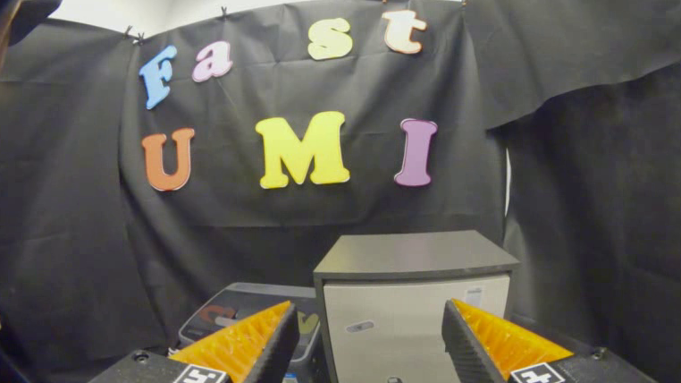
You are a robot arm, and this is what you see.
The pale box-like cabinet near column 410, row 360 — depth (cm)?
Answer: The pale box-like cabinet near column 410, row 360 sits about 52.1 centimeters away.
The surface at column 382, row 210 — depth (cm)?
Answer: The surface at column 382, row 210 sits about 114.9 centimeters away.
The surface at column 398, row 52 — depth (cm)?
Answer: The surface at column 398, row 52 sits about 112.1 centimeters away.
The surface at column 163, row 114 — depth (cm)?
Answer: The surface at column 163, row 114 sits about 127.2 centimeters away.
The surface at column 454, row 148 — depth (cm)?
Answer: The surface at column 454, row 148 sits about 109.3 centimeters away.
